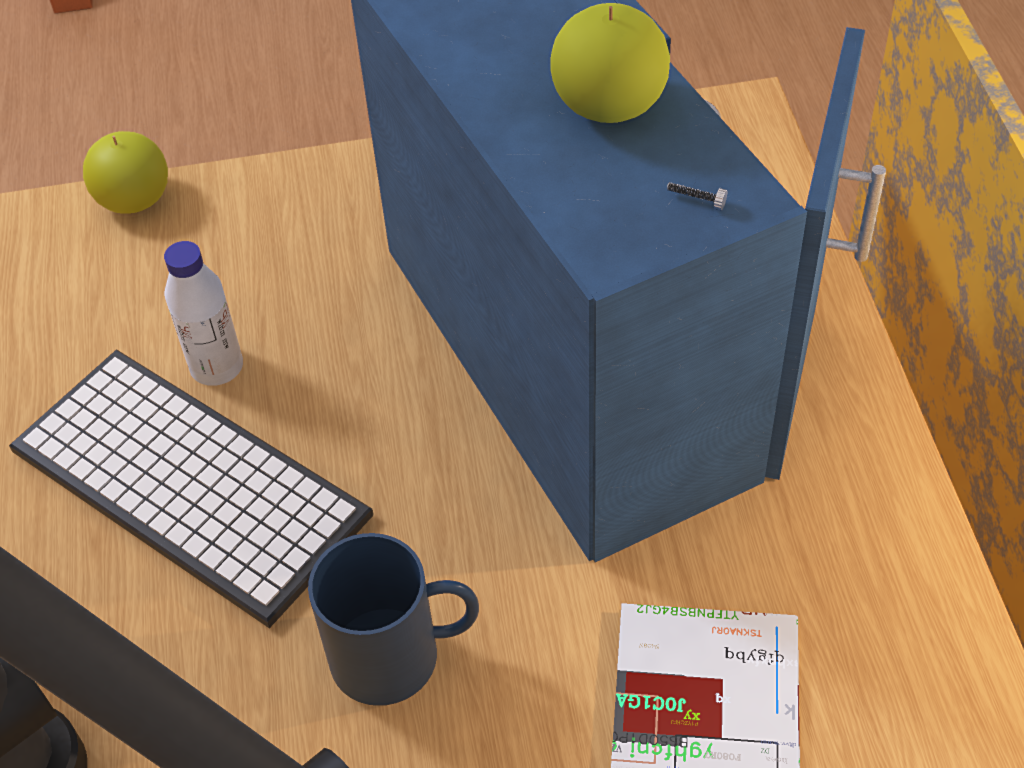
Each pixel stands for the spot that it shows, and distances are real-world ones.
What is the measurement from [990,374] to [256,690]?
2.476ft

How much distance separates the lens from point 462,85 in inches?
43.78

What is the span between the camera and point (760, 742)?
3.680ft

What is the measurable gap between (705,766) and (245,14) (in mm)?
1906

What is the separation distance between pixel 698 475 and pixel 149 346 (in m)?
0.524

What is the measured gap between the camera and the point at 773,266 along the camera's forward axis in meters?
1.047

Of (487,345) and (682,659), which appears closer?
(682,659)

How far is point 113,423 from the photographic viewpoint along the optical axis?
4.324 feet

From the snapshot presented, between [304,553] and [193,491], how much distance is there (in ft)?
0.383

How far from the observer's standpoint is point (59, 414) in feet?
4.361

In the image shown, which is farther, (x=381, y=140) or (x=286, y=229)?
(x=286, y=229)

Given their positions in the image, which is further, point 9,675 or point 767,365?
point 767,365

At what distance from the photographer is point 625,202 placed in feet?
3.386

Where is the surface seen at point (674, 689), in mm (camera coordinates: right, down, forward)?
(123, 231, 1151)

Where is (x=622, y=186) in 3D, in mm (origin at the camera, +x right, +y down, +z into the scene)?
(76, -135, 1042)

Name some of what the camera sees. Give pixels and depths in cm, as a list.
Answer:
- keyboard [192, 485]: 127.5 cm
- mug [375, 599]: 119.6 cm

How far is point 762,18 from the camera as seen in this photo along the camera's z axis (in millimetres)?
2600

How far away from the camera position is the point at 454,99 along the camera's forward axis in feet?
3.619
